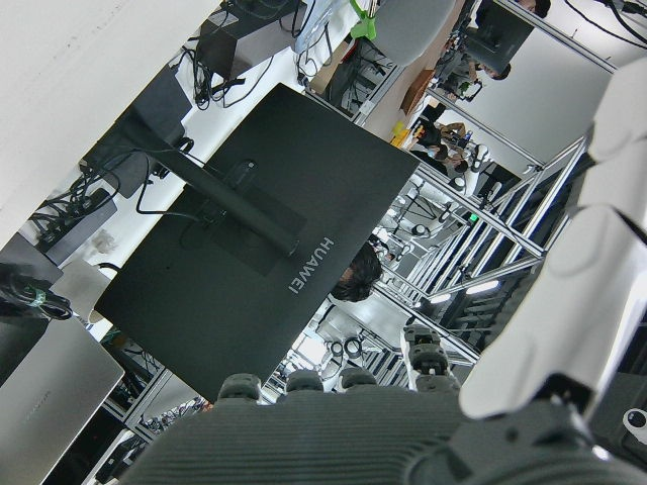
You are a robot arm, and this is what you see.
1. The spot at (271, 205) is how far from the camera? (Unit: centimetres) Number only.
80.9
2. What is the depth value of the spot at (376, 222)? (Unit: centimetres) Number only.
79.1
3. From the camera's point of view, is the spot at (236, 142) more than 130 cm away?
no
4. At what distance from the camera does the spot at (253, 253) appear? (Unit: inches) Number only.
30.9
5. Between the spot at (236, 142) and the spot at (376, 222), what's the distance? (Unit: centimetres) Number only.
29.6
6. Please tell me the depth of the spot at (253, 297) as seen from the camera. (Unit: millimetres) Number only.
762
